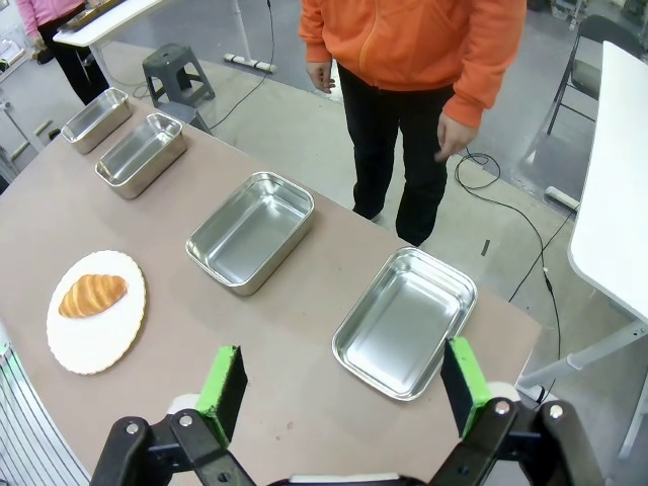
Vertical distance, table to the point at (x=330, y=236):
0.0 centimetres.
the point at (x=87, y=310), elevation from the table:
2.9 centimetres.
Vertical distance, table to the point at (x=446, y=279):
3.1 centimetres.
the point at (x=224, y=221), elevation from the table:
2.5 centimetres.
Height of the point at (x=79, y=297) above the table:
4.6 centimetres.
